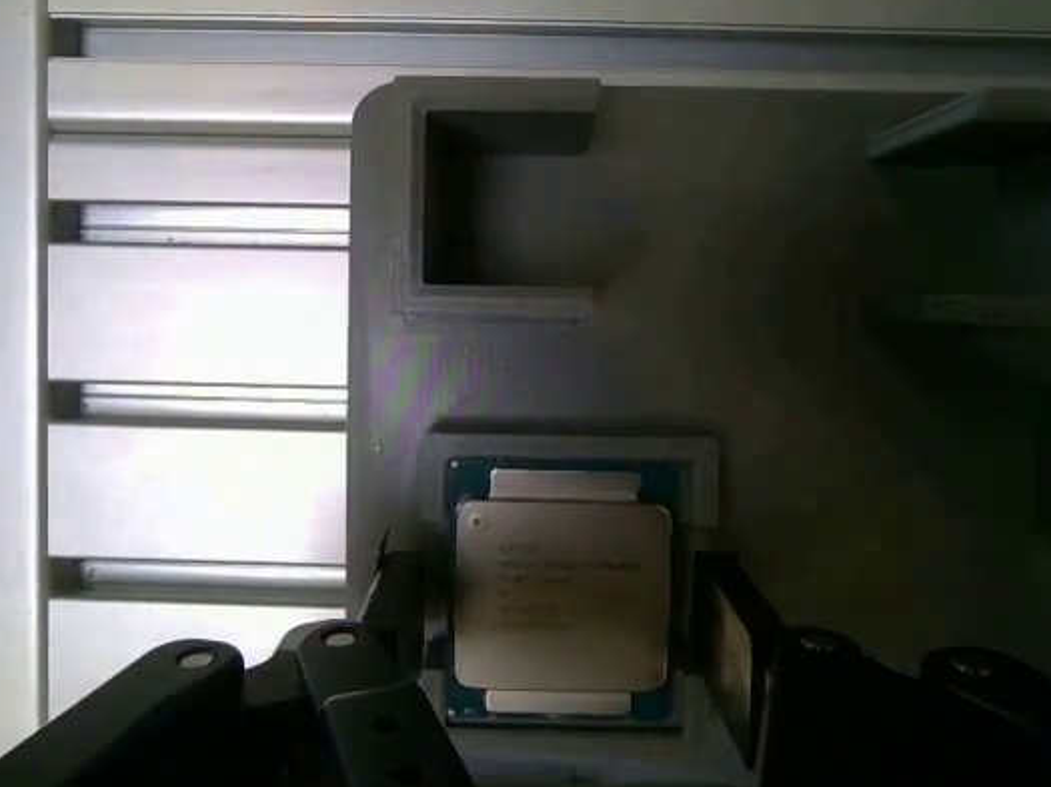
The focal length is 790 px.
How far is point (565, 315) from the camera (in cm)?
13.2
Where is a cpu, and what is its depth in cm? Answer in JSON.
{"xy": [561, 591], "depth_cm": 15.6}
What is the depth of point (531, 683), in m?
0.157
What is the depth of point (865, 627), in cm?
16.8
